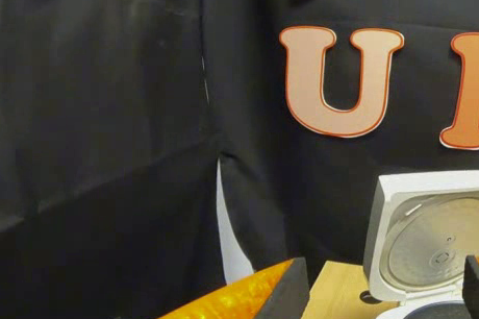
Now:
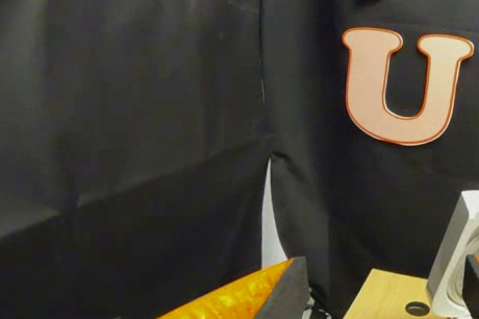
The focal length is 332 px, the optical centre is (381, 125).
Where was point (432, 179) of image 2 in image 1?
[374, 169]
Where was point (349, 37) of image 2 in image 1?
[285, 35]
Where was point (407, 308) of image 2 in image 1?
[361, 297]
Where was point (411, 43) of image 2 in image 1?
[345, 38]
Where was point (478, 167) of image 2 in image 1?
[417, 154]
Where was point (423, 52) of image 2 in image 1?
[356, 46]
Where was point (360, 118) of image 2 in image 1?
[301, 113]
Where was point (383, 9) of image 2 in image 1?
[317, 7]
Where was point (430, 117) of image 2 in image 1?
[367, 108]
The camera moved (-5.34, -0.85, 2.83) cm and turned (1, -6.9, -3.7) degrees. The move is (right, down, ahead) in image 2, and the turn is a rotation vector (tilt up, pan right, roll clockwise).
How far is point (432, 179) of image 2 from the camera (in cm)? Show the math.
Same point in image 1: (374, 169)
Lens distortion: too large to triangulate
Estimated depth ≈ 80.2 cm
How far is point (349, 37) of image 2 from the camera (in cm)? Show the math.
Same point in image 1: (285, 35)
Lens distortion: too large to triangulate
Estimated depth ≈ 81.7 cm
